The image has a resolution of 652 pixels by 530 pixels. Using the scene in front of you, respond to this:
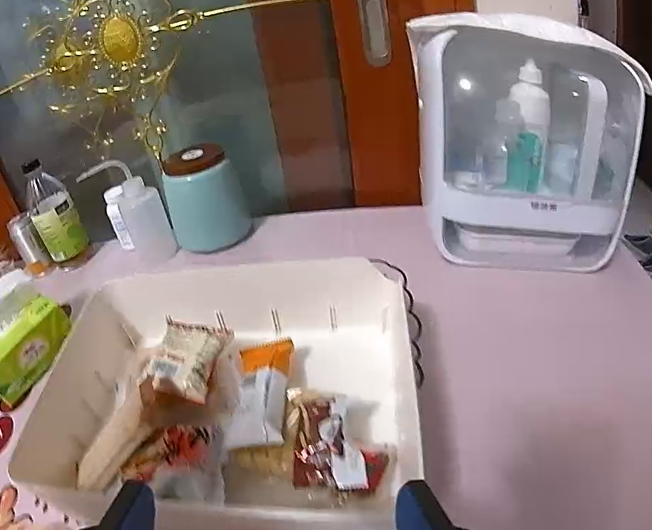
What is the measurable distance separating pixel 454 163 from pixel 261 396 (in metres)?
0.32

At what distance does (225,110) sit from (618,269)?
60.9 centimetres

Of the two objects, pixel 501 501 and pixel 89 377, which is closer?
pixel 501 501

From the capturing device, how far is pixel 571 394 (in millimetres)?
366

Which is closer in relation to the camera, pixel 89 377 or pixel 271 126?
pixel 89 377

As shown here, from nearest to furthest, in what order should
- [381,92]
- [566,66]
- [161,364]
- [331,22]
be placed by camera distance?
[161,364]
[566,66]
[331,22]
[381,92]

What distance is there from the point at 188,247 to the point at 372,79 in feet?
1.18

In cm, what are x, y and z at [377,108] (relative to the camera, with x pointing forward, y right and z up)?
(60.6, 7.8, 23.0)

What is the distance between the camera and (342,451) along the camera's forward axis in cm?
29.5

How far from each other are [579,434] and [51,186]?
0.76 meters

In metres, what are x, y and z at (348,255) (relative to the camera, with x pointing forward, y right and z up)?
(0.572, 0.029, 0.013)

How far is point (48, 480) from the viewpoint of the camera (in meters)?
0.28

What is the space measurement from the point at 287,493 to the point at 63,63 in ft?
2.23

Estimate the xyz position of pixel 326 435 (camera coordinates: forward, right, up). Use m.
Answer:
(0.304, 0.002, -0.125)

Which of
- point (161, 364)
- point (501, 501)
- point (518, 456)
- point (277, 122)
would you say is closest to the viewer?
point (501, 501)

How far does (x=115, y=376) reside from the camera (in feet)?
1.38

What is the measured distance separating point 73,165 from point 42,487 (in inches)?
23.47

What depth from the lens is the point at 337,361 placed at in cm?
42.3

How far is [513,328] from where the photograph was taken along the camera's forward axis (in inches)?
17.42

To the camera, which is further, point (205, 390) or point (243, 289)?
point (243, 289)

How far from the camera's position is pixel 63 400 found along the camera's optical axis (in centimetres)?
33.4

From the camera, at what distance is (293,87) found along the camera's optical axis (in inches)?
24.05

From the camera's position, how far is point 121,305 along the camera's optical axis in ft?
1.46
